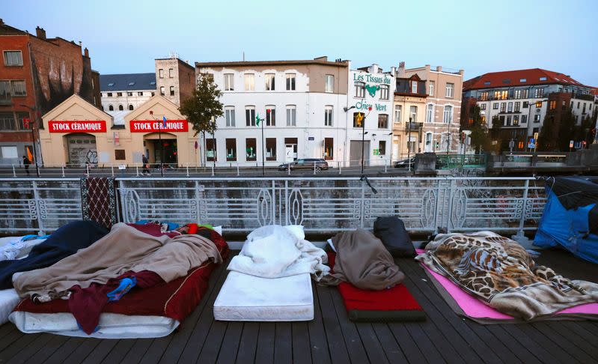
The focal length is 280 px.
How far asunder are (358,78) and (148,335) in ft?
93.2

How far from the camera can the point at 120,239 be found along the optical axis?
3824 mm

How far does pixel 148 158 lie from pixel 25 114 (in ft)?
41.4

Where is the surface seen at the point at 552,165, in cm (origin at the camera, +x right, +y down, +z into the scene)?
(1822, -116, 2007)

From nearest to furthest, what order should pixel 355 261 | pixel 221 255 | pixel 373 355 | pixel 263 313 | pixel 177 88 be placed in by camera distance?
pixel 373 355, pixel 263 313, pixel 355 261, pixel 221 255, pixel 177 88

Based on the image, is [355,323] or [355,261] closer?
[355,323]

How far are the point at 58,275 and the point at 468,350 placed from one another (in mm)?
4383

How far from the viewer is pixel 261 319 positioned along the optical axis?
292 centimetres

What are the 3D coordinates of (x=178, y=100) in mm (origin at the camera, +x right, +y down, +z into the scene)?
(-15011, -10129, 34773)

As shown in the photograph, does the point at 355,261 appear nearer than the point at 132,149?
Yes

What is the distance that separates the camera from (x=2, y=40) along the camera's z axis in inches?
1004

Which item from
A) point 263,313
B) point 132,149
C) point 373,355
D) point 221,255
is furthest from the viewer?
point 132,149

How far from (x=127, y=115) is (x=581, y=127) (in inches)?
2662

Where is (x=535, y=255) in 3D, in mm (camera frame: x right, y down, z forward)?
(3925, 1209, 4637)

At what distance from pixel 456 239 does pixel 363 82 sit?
2628 cm

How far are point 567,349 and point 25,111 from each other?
37451mm

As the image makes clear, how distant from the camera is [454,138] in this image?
34905 mm

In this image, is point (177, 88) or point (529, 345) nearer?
point (529, 345)

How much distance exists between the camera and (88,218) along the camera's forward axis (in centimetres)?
542

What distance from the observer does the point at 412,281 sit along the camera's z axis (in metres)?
3.82

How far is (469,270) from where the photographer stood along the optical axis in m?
3.61

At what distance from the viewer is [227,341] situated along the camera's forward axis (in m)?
2.62

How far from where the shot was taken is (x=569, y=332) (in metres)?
2.78
